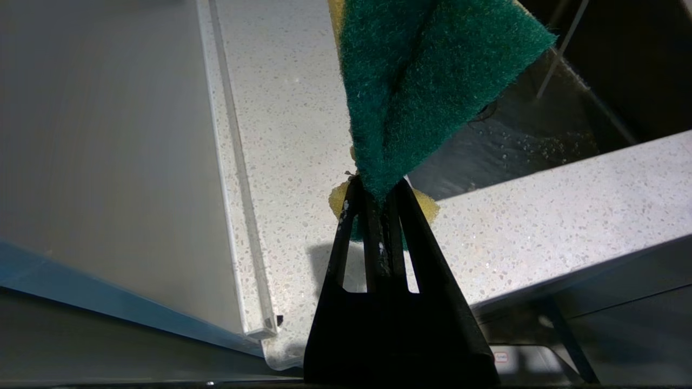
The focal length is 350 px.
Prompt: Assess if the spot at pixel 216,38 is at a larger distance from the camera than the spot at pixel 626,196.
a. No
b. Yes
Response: b.

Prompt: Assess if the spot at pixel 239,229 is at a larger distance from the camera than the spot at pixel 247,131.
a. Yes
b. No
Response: b.

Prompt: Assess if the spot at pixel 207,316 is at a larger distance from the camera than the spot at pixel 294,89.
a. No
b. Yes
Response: a.

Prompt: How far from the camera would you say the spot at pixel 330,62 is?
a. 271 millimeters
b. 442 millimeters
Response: b.

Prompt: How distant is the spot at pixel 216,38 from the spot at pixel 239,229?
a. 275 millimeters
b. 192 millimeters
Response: a.

